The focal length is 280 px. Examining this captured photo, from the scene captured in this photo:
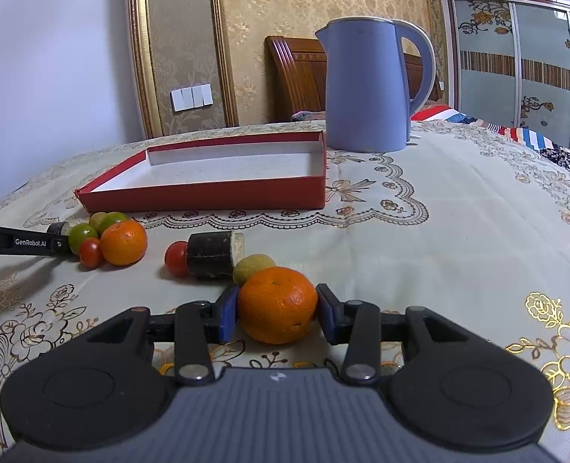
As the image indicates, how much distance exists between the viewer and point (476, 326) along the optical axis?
0.133m

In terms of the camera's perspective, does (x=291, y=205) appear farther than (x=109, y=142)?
No

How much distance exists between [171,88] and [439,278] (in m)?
1.134

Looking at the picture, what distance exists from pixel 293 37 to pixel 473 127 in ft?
3.489

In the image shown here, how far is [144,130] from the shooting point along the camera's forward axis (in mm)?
960

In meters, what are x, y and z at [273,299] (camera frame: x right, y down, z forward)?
(-0.005, 0.028, 0.115)

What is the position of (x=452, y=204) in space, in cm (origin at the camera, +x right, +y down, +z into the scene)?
(17.8, -2.7, 26.4)

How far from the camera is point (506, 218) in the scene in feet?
0.752

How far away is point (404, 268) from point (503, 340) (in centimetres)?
8.9

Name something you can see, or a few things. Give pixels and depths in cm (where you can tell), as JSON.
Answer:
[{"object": "dark cylinder", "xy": [211, 255], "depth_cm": 18.1}, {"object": "orange", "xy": [277, 309], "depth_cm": 11.4}, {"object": "red tray", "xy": [209, 199], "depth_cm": 28.4}, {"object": "tomato", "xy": [176, 258], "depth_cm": 19.4}, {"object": "small yellow-green fruit", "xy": [252, 266]}]

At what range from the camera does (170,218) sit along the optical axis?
0.289 metres

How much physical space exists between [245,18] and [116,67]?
634 mm

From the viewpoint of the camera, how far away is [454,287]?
0.538ft

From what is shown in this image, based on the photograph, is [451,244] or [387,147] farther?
[387,147]

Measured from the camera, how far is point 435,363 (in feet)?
0.180

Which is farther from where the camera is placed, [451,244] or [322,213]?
[322,213]

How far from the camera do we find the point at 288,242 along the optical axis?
0.232m

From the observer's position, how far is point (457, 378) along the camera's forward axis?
0.158ft
